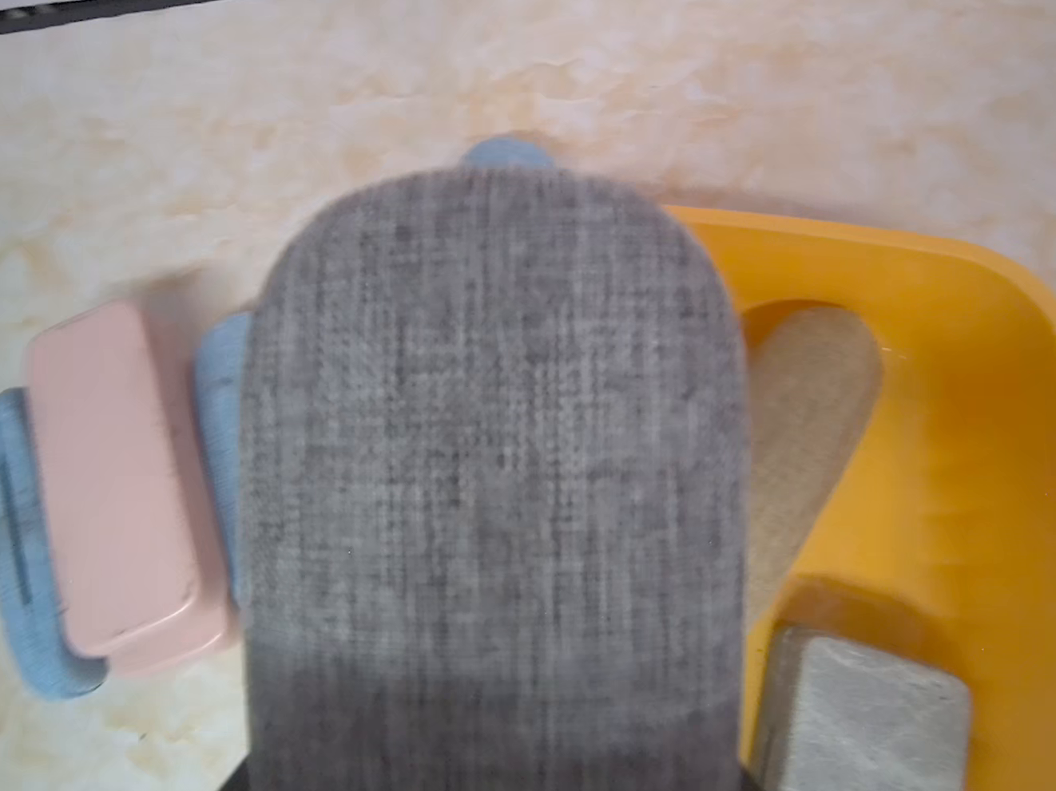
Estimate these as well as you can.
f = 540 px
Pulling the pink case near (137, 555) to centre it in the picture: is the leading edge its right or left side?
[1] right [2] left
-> [1] right
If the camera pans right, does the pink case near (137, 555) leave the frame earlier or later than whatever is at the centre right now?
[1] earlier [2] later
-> [1] earlier
